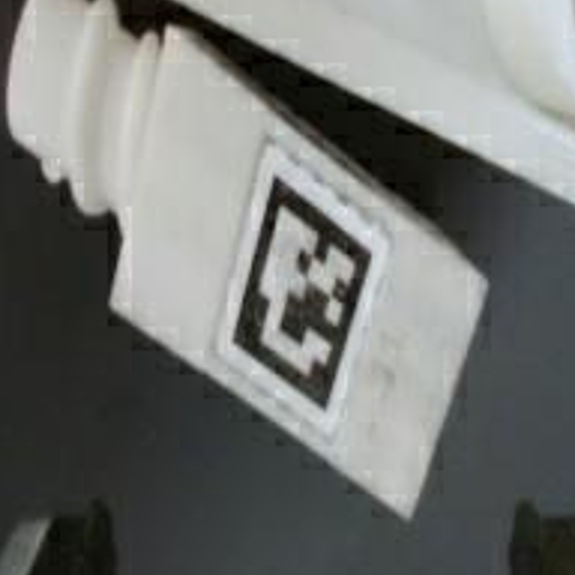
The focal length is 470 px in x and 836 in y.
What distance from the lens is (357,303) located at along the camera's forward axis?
0.290ft

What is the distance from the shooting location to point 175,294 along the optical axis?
0.288 feet

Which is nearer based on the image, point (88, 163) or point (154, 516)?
point (88, 163)

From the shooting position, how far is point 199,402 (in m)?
0.122

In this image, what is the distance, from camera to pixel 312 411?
0.092 m

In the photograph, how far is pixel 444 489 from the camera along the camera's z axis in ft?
0.422

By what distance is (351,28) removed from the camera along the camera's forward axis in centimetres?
7.8

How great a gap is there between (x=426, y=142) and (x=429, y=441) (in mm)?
43

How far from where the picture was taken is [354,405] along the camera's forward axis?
0.300 feet

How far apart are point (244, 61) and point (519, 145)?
0.194 feet

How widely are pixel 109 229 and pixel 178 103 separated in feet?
0.136

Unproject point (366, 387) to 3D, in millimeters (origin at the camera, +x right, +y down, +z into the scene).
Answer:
(15, 11, 91)

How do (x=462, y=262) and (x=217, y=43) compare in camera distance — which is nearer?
(x=462, y=262)

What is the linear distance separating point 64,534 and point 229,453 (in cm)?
5.5

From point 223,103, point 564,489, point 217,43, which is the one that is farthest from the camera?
point 564,489

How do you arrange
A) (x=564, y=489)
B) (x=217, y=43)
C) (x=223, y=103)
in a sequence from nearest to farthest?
(x=223, y=103) < (x=217, y=43) < (x=564, y=489)

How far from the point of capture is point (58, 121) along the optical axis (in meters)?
0.089

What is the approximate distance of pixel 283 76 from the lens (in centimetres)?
11.1

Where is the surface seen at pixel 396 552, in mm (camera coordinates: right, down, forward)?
(30, 41, 131)

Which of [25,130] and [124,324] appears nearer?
[25,130]

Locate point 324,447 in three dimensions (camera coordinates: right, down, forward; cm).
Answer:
(0.7, 1.8, 9.3)

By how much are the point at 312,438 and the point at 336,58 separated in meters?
0.041

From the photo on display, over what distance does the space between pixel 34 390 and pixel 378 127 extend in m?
0.094
